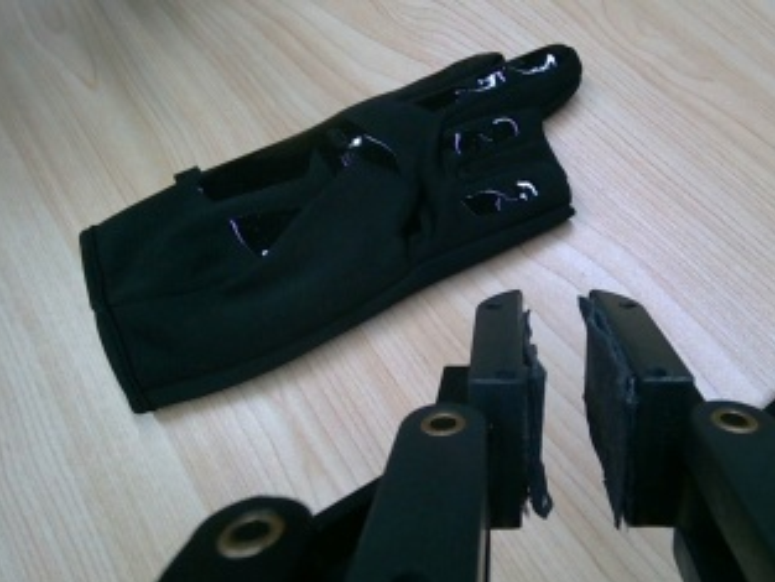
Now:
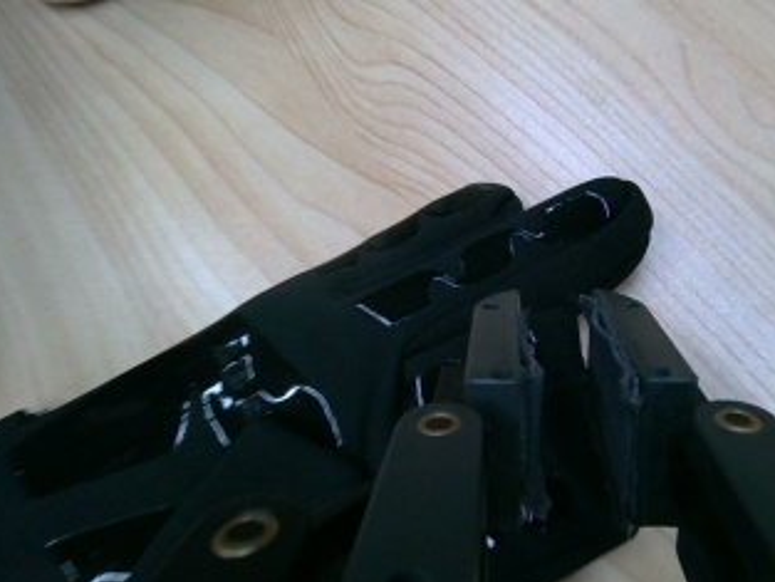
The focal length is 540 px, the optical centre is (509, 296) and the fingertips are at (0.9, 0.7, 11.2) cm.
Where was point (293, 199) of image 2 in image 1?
[362, 67]
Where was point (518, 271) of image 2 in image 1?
[506, 87]
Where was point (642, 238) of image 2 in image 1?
[576, 75]
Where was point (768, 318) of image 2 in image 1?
[650, 129]
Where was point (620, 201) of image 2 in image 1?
[563, 57]
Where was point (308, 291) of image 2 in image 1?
[382, 101]
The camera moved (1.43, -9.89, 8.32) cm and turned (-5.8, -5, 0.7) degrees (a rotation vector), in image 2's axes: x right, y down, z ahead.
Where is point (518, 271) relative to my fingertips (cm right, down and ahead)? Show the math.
In image 1: (506, 87)
Lens distortion: small
Without the rotation = (506, 87) rotated by (5.8, 5, -0.7) degrees = (551, 20)
Disparity in y = 20 − 271 = -251 px
Pixels from centre = 20 − 296 = -276 px
Depth = (focal length × move down − pixels from centre × move ahead) / disparity = (540 × (-9.89) − (-276) × 8.32) / (-251) = (-5340.6 − (-2296.32)) / (-251) = -3044.28 / (-251) = 12.1 cm
Right of the camera = (x − centre x) × depth / focal length = (518 − 509) × 12.1 / 540 = 0.2 cm
Down from the camera = (y − centre y) × depth / focal length = (271 − 296) × 12.1 / 540 = -0.6 cm
Offset = (right, down, depth) − fingertips = (0.2, -0.6, 12.1) − (0.9, 0.7, 11.2) = (-0.7, -1.3, 0.9) cm
Between the fingers? maybe
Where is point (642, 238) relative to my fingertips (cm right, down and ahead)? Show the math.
In image 1: (576, 75)
Lens distortion: small
Without the rotation = (576, 75) rotated by (5.8, 5, -0.7) degrees = (626, 3)
Disparity in y = 3 − 238 = -235 px
Pixels from centre = 3 − 296 = -293 px
Depth = (focal length × move down − pixels from centre × move ahead) / disparity = (540 × (-9.89) − (-293) × 8.32) / (-235) = (-5340.6 − (-2437.76)) / (-235) = -2902.84 / (-235) = 12.4 cm
Right of the camera = (x − centre x) × depth / focal length = (642 − 509) × 12.4 / 540 = 3.1 cm
Down from the camera = (y − centre y) × depth / focal length = (238 − 296) × 12.4 / 540 = -1.3 cm
Offset = (right, down, depth) − fingertips = (3.1, -1.3, 12.4) − (0.9, 0.7, 11.2) = (2.2, -2.0, 1.2) cm
Between the fingers? no
